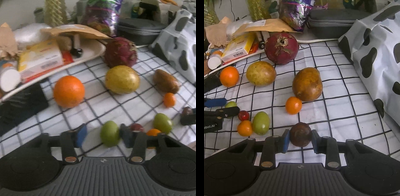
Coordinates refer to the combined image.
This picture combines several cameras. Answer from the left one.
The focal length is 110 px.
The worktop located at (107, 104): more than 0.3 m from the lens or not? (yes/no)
No
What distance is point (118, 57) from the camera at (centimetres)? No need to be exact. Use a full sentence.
The z-distance from the camera to point (118, 57) is 21 cm.
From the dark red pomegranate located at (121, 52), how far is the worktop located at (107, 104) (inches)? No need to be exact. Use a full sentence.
The actual distance between the dark red pomegranate located at (121, 52) and the worktop located at (107, 104) is close to 4 in.
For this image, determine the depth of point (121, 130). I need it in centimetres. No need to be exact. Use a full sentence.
Point (121, 130) is at a depth of 14 cm.
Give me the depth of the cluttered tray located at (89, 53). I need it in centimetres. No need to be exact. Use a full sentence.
The camera is separated from the cluttered tray located at (89, 53) by 28 cm.
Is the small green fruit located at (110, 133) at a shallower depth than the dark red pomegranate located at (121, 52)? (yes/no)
Yes
